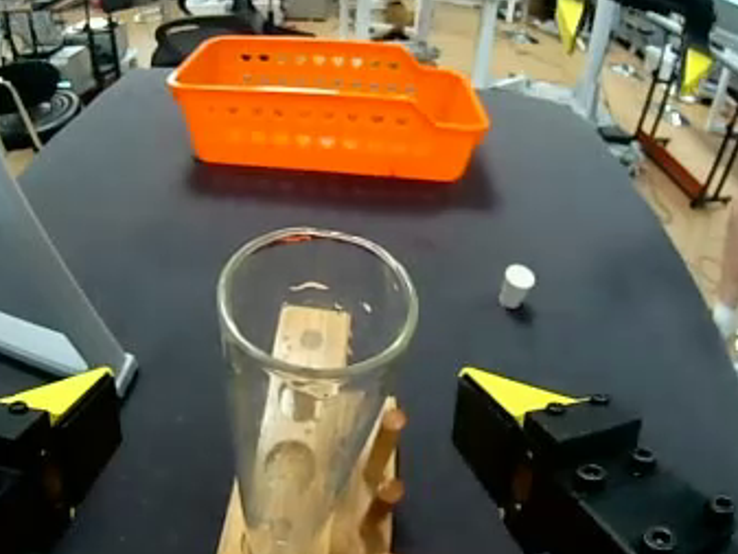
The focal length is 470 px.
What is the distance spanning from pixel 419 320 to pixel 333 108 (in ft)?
0.618

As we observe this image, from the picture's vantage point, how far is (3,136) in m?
0.917

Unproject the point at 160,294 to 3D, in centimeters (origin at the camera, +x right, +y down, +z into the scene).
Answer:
(-14.4, 1.5, 30.4)

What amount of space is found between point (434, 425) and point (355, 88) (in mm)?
382

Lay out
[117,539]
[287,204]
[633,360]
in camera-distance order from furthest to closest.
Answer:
[287,204] → [633,360] → [117,539]

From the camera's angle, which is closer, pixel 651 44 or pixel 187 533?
pixel 187 533

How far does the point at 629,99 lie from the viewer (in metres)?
2.962

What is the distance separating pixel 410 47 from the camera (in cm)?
207.1

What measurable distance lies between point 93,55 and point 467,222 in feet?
8.160

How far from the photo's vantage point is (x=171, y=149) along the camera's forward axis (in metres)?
0.434

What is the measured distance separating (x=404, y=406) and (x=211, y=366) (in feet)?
0.388

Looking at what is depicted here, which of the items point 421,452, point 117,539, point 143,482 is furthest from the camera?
point 421,452

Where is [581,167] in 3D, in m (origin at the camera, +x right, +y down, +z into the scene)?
(0.255, -0.117, 0.498)

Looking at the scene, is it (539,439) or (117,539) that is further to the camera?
(117,539)

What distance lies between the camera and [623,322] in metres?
0.333

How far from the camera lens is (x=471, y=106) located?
43.4cm

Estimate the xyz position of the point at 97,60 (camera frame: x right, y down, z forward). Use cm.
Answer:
(-146.5, -116.9, 202.2)

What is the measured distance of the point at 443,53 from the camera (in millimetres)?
3060

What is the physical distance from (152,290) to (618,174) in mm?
517

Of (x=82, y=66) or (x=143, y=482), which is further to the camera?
(x=82, y=66)

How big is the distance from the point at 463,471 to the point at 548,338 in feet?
0.401

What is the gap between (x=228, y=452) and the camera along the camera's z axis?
23.5 centimetres

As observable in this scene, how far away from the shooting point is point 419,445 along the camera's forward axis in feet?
0.828
